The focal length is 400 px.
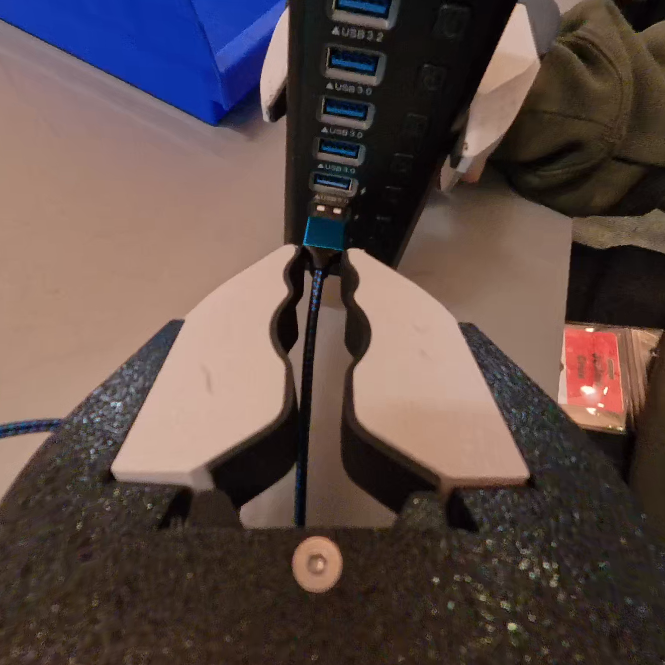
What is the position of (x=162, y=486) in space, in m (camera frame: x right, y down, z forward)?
(-0.026, 0.023, 0.064)

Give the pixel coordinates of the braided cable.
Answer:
(308, 352)

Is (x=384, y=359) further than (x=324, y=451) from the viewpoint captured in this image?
No

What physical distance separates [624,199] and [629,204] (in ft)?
0.034

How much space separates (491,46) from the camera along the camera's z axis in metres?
0.092

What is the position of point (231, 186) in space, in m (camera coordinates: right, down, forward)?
(-0.065, -0.094, 0.247)

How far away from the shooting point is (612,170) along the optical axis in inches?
9.56

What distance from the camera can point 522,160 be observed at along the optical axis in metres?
0.245

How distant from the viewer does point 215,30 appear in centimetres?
29.8

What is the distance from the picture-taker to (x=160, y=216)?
0.766ft

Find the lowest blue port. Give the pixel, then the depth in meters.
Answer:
(333, 181), 0.127 meters

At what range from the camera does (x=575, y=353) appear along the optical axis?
0.948 ft

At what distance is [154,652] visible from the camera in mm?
46

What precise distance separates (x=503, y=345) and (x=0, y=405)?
254mm

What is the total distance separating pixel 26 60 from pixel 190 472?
359 mm

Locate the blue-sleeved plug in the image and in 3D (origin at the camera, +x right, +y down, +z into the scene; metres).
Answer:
(326,229), at (-0.002, -0.036, 0.135)

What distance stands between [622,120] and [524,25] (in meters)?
0.122

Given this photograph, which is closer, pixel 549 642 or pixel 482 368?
pixel 549 642

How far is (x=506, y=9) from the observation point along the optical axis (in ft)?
0.277

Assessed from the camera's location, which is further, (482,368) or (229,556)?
(482,368)
